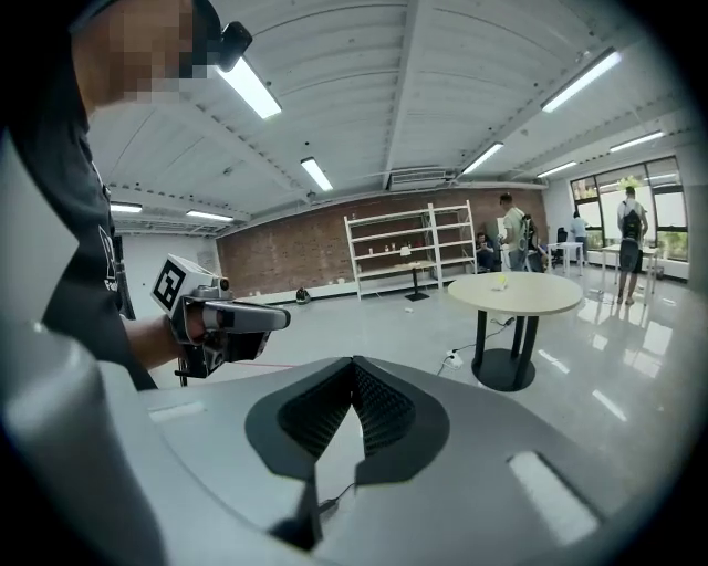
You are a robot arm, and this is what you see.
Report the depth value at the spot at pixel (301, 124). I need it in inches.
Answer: About 65.2 inches
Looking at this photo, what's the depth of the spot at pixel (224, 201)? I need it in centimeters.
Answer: About 316.4 centimeters
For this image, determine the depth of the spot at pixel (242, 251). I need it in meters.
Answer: About 4.814 meters
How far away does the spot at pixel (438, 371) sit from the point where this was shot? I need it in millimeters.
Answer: About 1286 millimeters
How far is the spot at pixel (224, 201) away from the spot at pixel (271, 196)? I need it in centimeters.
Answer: About 115.8 centimeters
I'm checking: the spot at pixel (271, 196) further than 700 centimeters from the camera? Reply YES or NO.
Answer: NO
